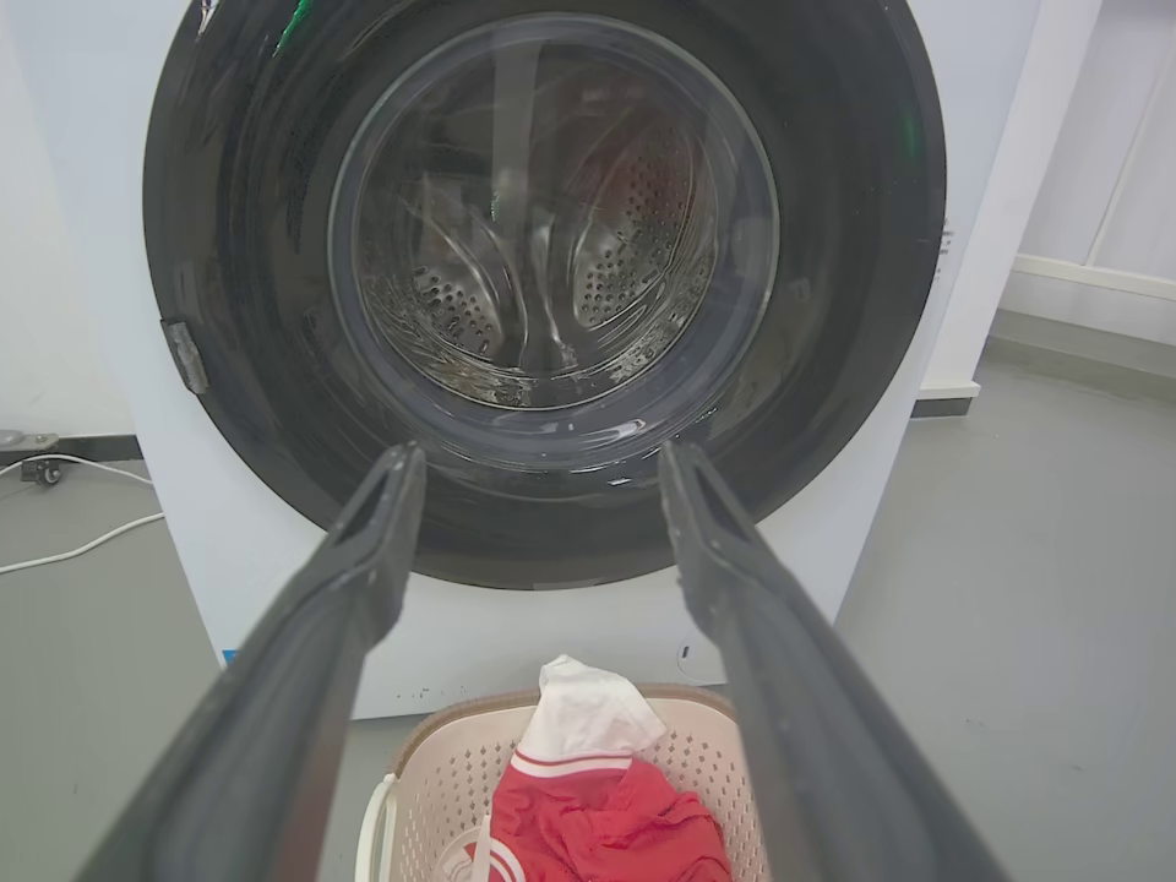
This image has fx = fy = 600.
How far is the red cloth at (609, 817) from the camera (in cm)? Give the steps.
Actual span ≈ 17.8 cm
Opposite edges: (493, 817), (712, 817)
Span in the image = 712 - 493 = 219 px
Depth = focal length × actual span / span in the image = 600 × 17.8 / 219 = 48.8 cm
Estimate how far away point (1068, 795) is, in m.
0.579
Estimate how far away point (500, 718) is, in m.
0.503
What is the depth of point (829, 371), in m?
0.427
